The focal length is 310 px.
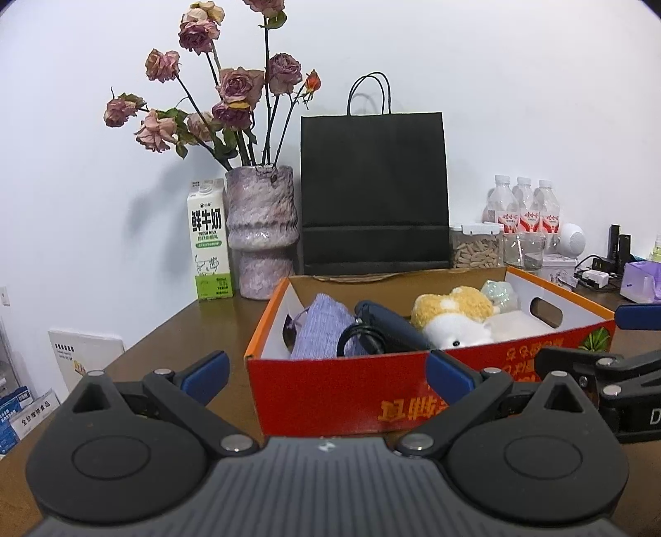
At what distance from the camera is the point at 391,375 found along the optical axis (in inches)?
7.54

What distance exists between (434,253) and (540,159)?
1.302ft

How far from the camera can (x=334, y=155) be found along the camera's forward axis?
505 mm

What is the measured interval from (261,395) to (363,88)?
617mm

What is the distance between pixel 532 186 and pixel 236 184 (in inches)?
25.20

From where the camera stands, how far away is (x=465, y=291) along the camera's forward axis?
0.34 m

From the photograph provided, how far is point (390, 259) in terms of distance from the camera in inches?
20.85

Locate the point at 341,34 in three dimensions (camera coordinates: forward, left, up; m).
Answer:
(0.532, -0.031, 0.542)

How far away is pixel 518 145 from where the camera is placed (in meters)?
0.56

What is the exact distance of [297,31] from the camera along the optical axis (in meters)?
0.54

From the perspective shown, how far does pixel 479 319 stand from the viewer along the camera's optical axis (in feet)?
1.03

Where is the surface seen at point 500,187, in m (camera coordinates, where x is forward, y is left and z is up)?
(0.555, -0.363, 0.186)

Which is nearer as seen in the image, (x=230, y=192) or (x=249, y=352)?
(x=249, y=352)

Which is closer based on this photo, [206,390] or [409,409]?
[206,390]

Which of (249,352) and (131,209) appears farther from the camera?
(131,209)

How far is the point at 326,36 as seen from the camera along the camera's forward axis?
1.758 feet

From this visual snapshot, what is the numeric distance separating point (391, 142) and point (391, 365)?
423mm
